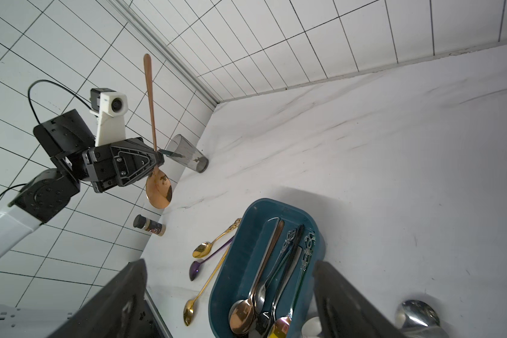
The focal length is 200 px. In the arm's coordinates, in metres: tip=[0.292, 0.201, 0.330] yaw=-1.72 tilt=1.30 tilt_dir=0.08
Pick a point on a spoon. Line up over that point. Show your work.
Spoon: pixel (159, 187)
Going straight down, the gripper lands at: (375, 332)
Offset right in the image: about -0.170 m
Offset up in the image: about 0.145 m
Image right, in the arm's axes = (cos(yaw), sin(yaw)) = (cos(-1.72), sin(-1.72)) = (-0.149, -0.989)
Image up, in the arm's axes = (-sin(yaw), cos(yaw)) = (0.989, -0.149)
Move = offset right * image right + offset up * image up = -0.170 * (-0.149, -0.989) + 0.145 * (0.989, -0.149) = (0.169, 0.147) m
Target = tip + move = (0.292, 0.201) + (0.169, 0.147) = (0.461, 0.348) m
Length of the move = sqrt(0.169^2 + 0.147^2) = 0.224 m
Lined up before moving (within 0.02 m)? 0.224 >= 0.02, so no
